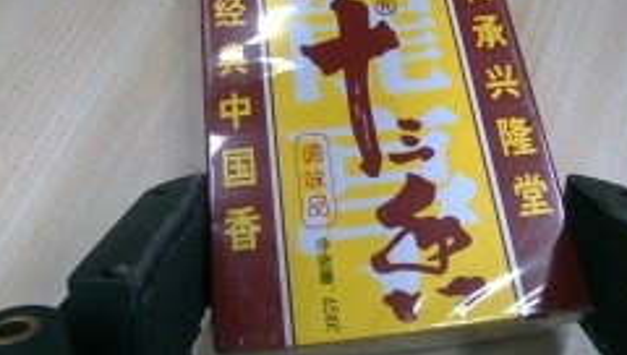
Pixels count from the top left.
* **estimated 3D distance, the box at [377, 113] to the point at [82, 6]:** 0.09 m
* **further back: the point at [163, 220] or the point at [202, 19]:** the point at [202, 19]
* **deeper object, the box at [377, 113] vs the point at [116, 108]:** the point at [116, 108]
